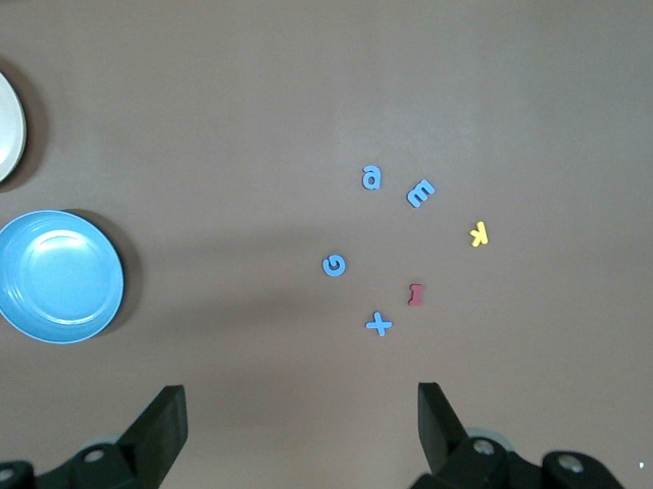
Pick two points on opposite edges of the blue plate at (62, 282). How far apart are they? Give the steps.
Actual size ~ 19.6 cm
Edges: (61, 211), (61, 342)
Size in the image = 342 - 211 = 131 px
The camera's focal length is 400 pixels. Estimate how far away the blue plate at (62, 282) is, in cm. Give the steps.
Depth = focal length * actual size / size in the image = 400 * 19.6 / 131 = 59.8 cm
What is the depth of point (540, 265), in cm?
57.9
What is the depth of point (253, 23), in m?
0.538
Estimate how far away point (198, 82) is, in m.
0.550
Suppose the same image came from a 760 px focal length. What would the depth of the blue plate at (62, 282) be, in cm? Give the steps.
Depth = focal length * actual size / size in the image = 760 * 19.6 / 131 = 113.7 cm
